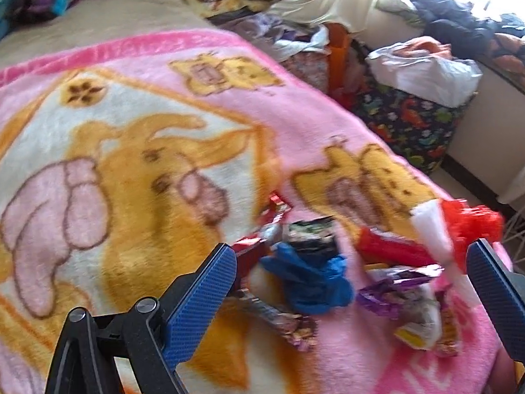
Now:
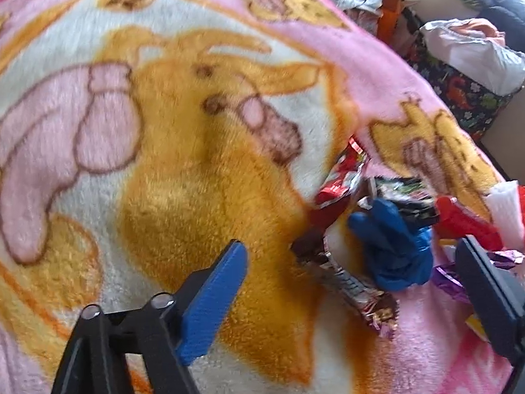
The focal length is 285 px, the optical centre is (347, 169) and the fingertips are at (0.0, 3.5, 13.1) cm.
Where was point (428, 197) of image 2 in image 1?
[330, 234]
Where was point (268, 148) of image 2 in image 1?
[202, 215]
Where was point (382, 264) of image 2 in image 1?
[298, 293]
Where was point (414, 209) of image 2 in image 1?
[314, 246]
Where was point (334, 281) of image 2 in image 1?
[253, 310]
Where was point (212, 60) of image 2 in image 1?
[157, 145]
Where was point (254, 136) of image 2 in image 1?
[191, 207]
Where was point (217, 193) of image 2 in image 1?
[165, 254]
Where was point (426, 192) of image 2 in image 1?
[331, 229]
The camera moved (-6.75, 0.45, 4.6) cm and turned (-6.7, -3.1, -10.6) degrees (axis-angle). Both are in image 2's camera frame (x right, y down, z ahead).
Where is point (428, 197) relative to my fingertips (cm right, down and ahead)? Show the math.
In image 1: (330, 234)
Lens distortion: small
Without the rotation = (330, 234) rotated by (6.7, 3.1, 10.6) degrees = (337, 197)
Disparity in x = 337 - 428 = -91 px
Pixels from centre = 337 - 347 = -10 px
Depth = (focal length * move right - pixels from centre * move ahead) / disparity = (285 * (-6.75) - (-10) * 4.6) / (-91) = (-1923.75 - (-46)) / (-91) = -1877.75 / (-91) = 20.6 cm
Right of the camera ≈ 6.0 cm
Down from the camera ≈ 2.1 cm
From the fingertips = (right, down, depth) - fingertips = (6.0, 2.1, 20.6) - (0.0, 3.5, 13.1) = (6.0, -1.4, 7.5) cm
Is that point where the fingertips would close? no
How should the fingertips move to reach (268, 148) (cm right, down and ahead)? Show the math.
In image 1: (202, 215)
Lens distortion: too large to triangulate
Depth ≈ 19.9 cm
Right of the camera ≈ -5.7 cm
Down from the camera ≈ -1.5 cm
From the fingertips = (right, down, depth) - fingertips = (-5.7, -1.5, 19.9) - (0.0, 3.5, 13.1) = (-5.7, -5.0, 6.8) cm
Is that point where the fingertips would close? no
